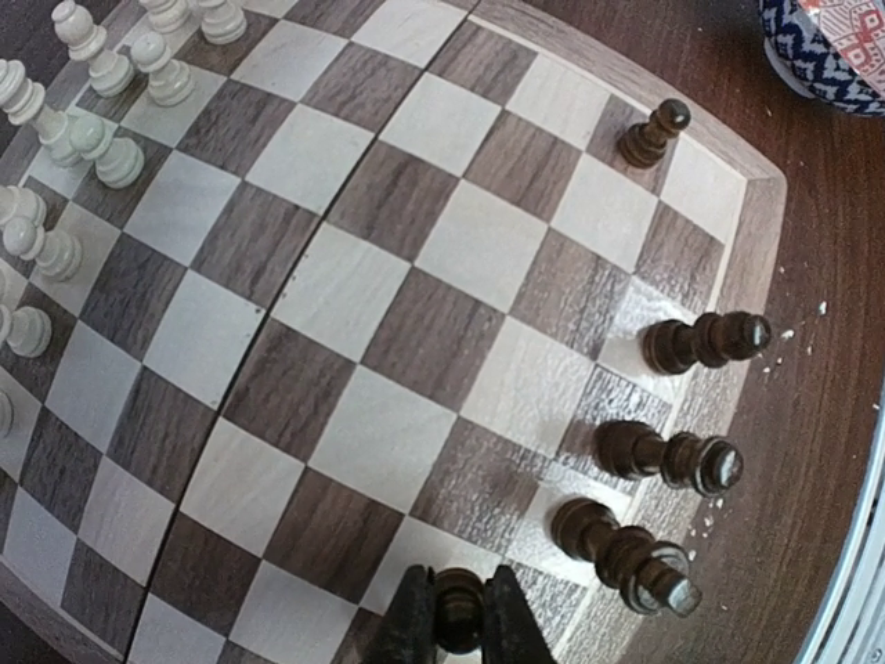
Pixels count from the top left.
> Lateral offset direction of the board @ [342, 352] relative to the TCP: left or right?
left
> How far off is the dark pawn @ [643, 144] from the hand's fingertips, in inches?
5.4 inches
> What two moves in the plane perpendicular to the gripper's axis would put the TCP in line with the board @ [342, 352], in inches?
left 1.2 inches, up 1.4 inches
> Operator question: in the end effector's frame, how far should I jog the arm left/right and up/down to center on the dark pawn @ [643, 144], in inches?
right 2.3 inches, up 3.6 inches
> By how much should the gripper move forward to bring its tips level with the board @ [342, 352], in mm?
46 millimetres
